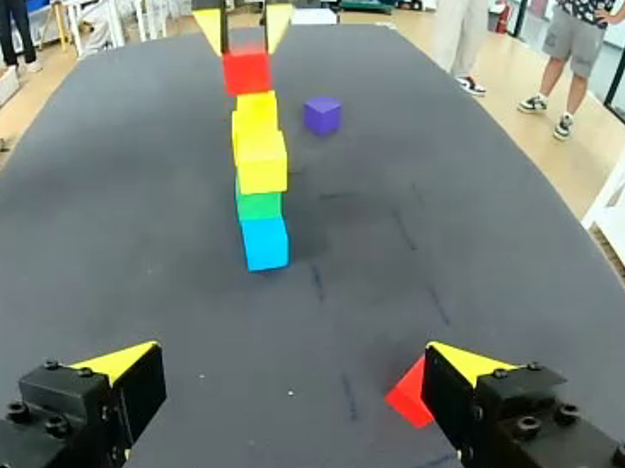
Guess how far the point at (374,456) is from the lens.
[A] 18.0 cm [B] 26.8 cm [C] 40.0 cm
A
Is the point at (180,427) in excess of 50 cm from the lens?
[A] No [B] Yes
A
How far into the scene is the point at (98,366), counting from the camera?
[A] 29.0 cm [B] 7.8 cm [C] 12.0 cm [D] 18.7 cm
B
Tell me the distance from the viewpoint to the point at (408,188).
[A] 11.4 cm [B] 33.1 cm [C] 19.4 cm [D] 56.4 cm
B
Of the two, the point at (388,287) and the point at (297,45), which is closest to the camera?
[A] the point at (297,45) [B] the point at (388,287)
B
